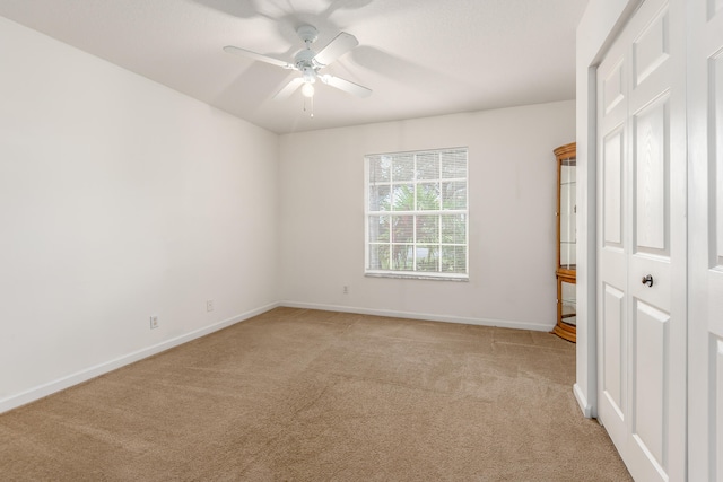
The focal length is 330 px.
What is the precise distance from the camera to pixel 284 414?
83.2 inches

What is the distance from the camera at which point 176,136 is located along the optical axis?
3.42 m

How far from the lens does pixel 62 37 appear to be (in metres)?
2.43

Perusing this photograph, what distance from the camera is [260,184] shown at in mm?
4672

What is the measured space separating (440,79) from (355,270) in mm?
2591

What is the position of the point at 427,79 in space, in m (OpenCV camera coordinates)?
(0.63, -1.53, 3.15)

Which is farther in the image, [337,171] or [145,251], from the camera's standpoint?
[337,171]

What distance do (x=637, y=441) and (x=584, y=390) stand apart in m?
0.66

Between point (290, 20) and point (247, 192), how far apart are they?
8.41ft

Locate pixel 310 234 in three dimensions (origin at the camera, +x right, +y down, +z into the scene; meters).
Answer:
(-0.75, -0.10, 4.88)

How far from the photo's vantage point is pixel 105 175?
2.78m

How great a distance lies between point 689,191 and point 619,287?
2.43 ft

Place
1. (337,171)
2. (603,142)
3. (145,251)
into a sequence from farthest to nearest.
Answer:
(337,171) → (145,251) → (603,142)

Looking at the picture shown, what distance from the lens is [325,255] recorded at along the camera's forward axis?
480 centimetres

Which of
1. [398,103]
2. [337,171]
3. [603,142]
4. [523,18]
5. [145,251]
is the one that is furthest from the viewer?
[337,171]

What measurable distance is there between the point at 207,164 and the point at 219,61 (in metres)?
1.30

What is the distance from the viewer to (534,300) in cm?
385

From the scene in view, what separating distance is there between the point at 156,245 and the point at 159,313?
26.3 inches

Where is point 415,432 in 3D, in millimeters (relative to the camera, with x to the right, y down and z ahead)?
(309, 1106, 1915)

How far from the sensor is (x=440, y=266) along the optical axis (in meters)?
4.36

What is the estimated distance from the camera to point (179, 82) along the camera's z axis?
3.21 meters

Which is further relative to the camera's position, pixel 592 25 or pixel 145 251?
pixel 145 251
